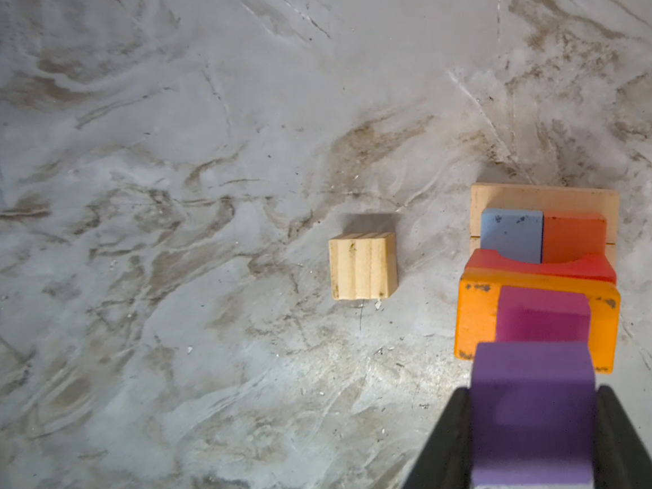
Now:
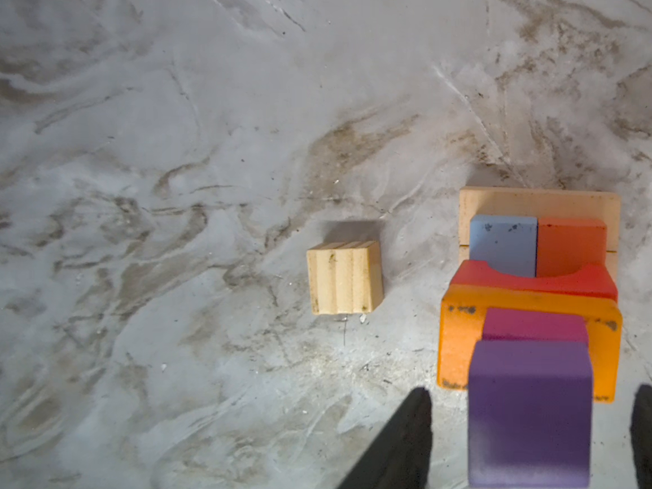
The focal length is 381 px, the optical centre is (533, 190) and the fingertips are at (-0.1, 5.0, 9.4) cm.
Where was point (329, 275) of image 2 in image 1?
[349, 263]
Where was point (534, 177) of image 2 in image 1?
[540, 174]
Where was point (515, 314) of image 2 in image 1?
[526, 292]
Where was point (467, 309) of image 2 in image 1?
[482, 287]
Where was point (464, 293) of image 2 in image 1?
[480, 274]
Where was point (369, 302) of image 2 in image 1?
[385, 289]
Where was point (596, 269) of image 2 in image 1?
[597, 257]
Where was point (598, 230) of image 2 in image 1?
[599, 222]
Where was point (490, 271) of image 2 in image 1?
[500, 258]
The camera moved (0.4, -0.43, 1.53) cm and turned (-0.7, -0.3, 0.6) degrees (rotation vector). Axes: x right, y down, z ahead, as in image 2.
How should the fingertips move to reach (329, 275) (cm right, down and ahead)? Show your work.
Match in image 1: (349, 263)
Lens distortion: small
Corrected for the turn = (349, 263) rotated by (0.7, 0.3, -0.6) degrees = (353, 260)
Parallax in x = 353 - 329 = 24 px
Pixels from centre = 353 - 533 = -180 px
Depth = (focal length * move right - pixels from centre * move ahead) / parallax = (381 * 0.4 - (-180) * 1.53) / 24 = (152.4 - (-275.4)) / 24 = 427.8 / 24 = 17.8 cm
Right of the camera: about -9.5 cm
Down from the camera: about 3.7 cm
From the fingertips = (right, down, depth) - fingertips = (-9.5, 3.7, 17.8) - (-0.1, 5.0, 9.4) = (-9.4, -1.3, 8.4) cm
Would closing now pinch that exact spot? no
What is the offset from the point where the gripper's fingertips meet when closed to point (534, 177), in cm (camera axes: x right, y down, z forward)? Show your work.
Match in image 1: (540, 174)
Lens distortion: small
Corrected for the turn = (540, 174) rotated by (0.7, 0.3, -0.6) degrees = (542, 169)
Parallax in x = 542 - 534 = 8 px, too small to triangulate
Depth by eye: about 18.8 cm
Right of the camera = (x - centre x) * depth / focal length = (534 - 533) * 18.8 / 381 = 0.0 cm
Down from the camera = (y - centre y) * depth / focal length = (177 - 190) * 18.8 / 381 = -0.6 cm
From the fingertips = (right, down, depth) - fingertips = (0.0, -0.6, 18.8) - (-0.1, 5.0, 9.4) = (0.1, -5.6, 9.4) cm
Would closing now pinch that exact spot? no
